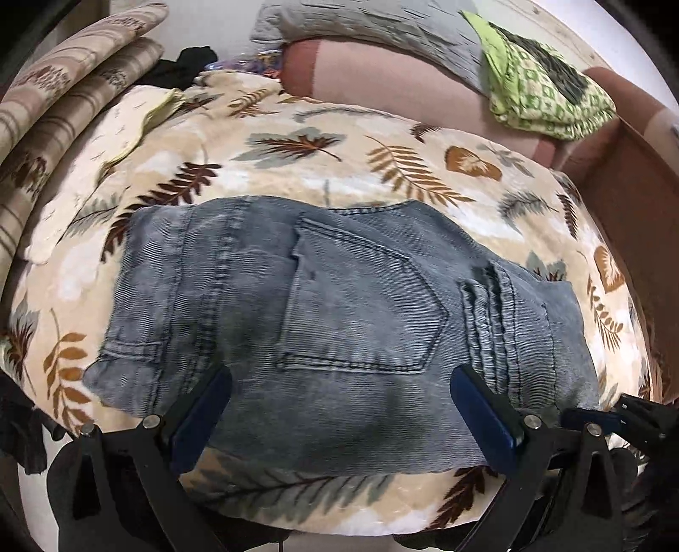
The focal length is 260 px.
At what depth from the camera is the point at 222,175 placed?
0.27 meters

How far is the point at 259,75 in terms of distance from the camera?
1.495 feet

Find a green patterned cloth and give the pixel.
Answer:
[547,88]

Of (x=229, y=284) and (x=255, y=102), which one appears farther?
(x=255, y=102)

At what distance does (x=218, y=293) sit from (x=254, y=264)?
3.2 cm

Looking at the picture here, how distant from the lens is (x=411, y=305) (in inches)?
7.77

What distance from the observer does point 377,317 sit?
180mm

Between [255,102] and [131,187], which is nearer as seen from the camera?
[131,187]

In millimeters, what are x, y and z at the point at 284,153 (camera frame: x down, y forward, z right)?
(-189, 316, -73)

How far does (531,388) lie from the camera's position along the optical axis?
0.17 meters

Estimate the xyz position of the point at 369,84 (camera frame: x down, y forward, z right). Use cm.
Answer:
(-49.3, 47.3, 7.4)

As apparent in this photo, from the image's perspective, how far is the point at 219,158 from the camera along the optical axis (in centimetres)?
29.5

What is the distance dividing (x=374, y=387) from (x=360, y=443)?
0.120 ft

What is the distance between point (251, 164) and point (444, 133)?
1.453 feet

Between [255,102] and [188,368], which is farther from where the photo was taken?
[255,102]

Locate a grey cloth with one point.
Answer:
(382, 25)

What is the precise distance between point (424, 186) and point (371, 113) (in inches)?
10.93

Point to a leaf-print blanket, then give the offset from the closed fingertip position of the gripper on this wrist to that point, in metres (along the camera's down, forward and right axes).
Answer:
(322, 156), offset (-0.217, 0.189, -0.022)

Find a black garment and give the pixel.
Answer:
[186, 68]

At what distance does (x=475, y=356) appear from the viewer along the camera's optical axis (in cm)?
18.7

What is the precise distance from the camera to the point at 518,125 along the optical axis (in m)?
0.43
